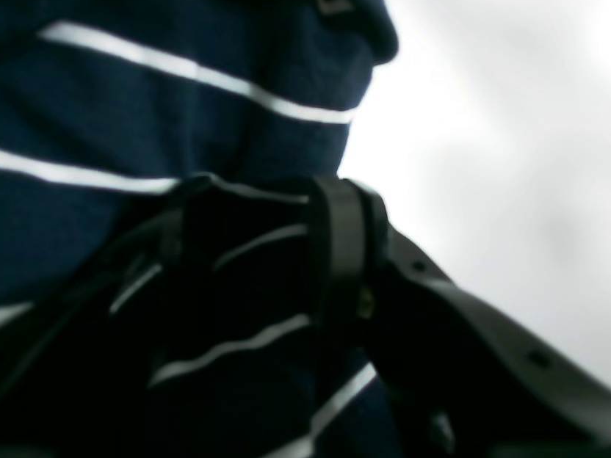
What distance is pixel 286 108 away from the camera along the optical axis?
0.394 ft

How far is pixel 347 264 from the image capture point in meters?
0.088

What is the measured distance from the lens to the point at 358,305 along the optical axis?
0.299 ft

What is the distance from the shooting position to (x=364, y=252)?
9.0 cm

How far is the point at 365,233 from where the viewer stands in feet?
0.296
